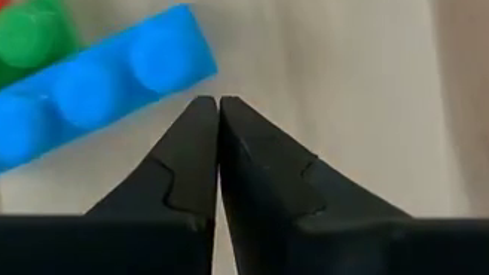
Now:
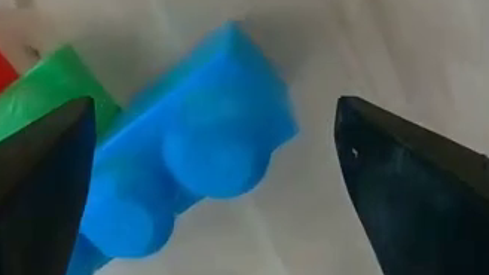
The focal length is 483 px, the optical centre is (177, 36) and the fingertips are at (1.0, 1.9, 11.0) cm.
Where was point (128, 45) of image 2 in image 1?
[103, 0]
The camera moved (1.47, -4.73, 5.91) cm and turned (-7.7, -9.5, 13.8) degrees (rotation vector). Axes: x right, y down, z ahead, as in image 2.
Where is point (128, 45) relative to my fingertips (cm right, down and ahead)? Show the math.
In image 1: (103, 0)
Lens distortion: small
Corrected for the turn = (103, 0) rotated by (7.7, 9.5, -13.8) degrees = (168, -56)
Parallax in y = -56 - 45 = -101 px
Pixels from centre = -56 - 36 = -92 px
Depth = (focal length × move down - pixels from centre × move ahead) / parallax = (483 × (-4.73) - (-92) × 5.91) / (-101) = (-2284.59 - (-543.72)) / (-101) = -1740.87 / (-101) = 17.2 cm
Right of the camera = (x - centre x) × depth / focal length = (128 - 177) × 17.2 / 483 = -1.7 cm
Down from the camera = (y - centre y) × depth / focal length = (45 - 36) × 17.2 / 483 = 0.3 cm
From the fingertips = (right, down, depth) - fingertips = (-1.7, 0.3, 17.2) - (1.0, 1.9, 11.0) = (-2.7, -1.6, 6.2) cm
Between the fingers? no
